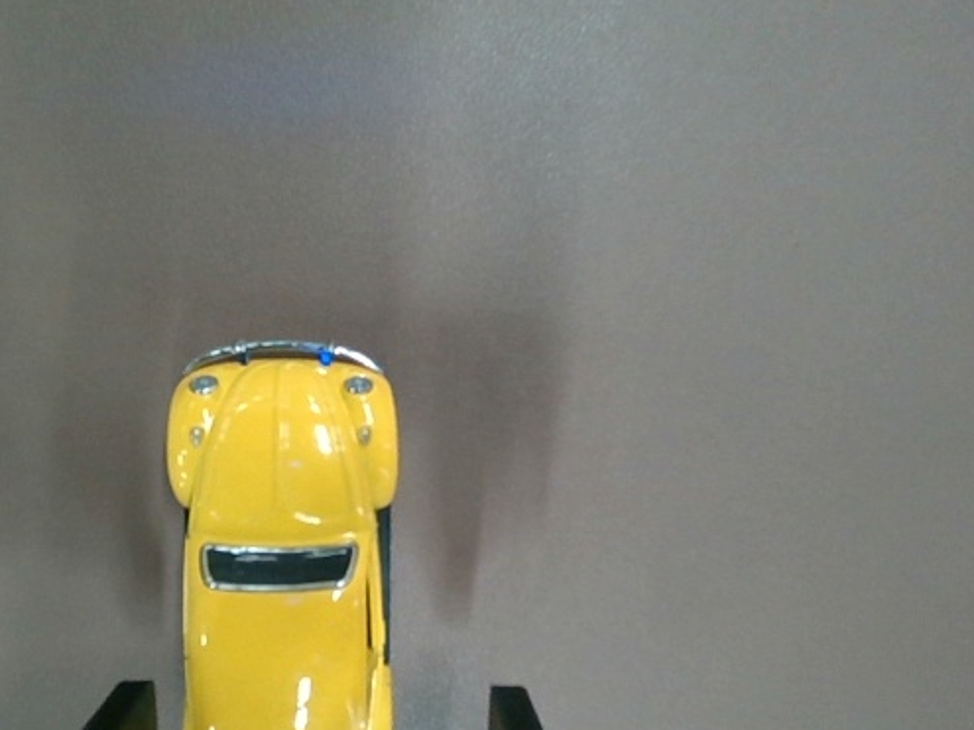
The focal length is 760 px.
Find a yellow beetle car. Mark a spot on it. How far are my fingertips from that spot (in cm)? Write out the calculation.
Where the fingertips would meet: at (328, 717), depth ≈ 16.4 cm
Yellow beetle car: at (280, 455), depth ≈ 14.1 cm
Ahead = object depth - fingertip depth = 14.1 - 16.4 = -2.3 cm
Right of the fingertips ≈ -0.7 cm
Down from the fingertips ≈ -5.7 cm
Total distance = sqrt(ahead^2 + right^2 + down^2) = sqrt((-2.3)^2 + (-0.7)^2 + (-5.7)^2) = 6.2 cm
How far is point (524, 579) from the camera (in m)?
0.175
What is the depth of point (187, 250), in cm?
15.8
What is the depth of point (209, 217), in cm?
15.8
